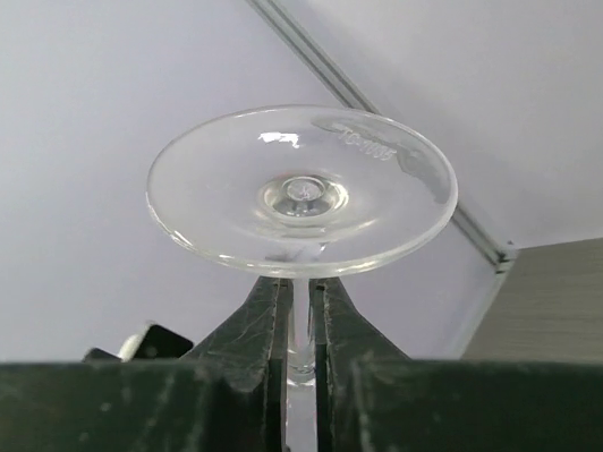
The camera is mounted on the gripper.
**Question:** Depth of the point at <244, 341> from the viewer (mm)? Roughly is fine. Just the number.
**Answer:** 90

**Question:** Depth of the point at <244, 297> from the viewer (mm)? Roughly is fine. Just the number.
**Answer:** 766

**Question:** Depth of the point at <120, 51> from the viewer (mm)? Roughly is fine. Just the number.
**Answer:** 736

**Question:** Depth of the point at <33, 231> from the viewer (mm)? Roughly is fine. Just the number.
**Answer:** 654

**Question:** Depth of the point at <27, 241> from the viewer (mm)? Roughly is fine. Just the number.
**Answer:** 648

**Question:** Depth of the point at <84, 437> from the viewer (mm)? Roughly is fine. Just the number.
**Answer:** 31

